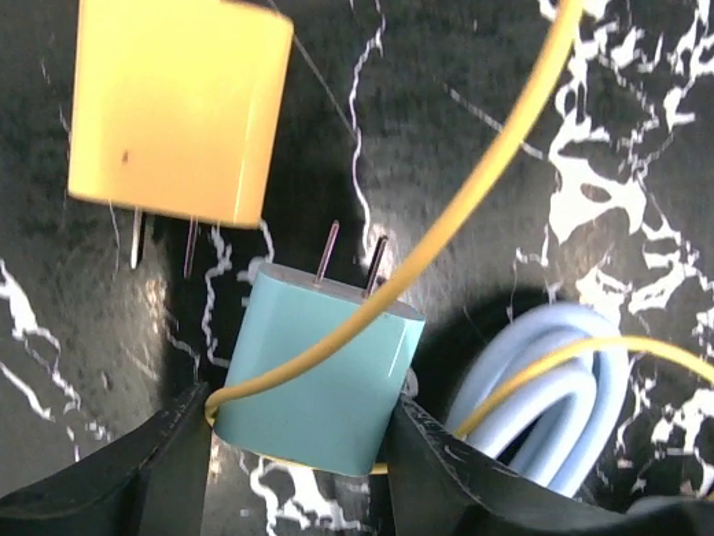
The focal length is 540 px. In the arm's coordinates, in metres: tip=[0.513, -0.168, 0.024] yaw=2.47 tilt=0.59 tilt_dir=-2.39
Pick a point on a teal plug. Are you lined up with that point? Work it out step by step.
Teal plug: at (324, 421)
Spot straight below the gripper: (302, 398)
Error right in the image: about 0.003 m
Error up in the image: about 0.005 m (measured in the arm's xy plane; from this camera angle, the point appears below the landing spot)
Image right, in the arm's axes = (cos(yaw), sin(yaw)) = (cos(2.47), sin(2.47)) = (-0.783, 0.622)
Image up, in the arm's axes = (-sin(yaw), cos(yaw)) = (-0.622, -0.783)
Move = error right * image right + error up * image up = 0.003 * (-0.783, 0.622) + 0.005 * (-0.622, -0.783) = (-0.005, -0.002) m
Goal = tip + move = (0.513, -0.168) + (-0.005, -0.002) = (0.508, -0.170) m
Length of the move = sqrt((-0.005)^2 + (-0.002)^2) = 0.005 m
Lined up (within 0.02 m)? 0.005 < 0.02, so yes
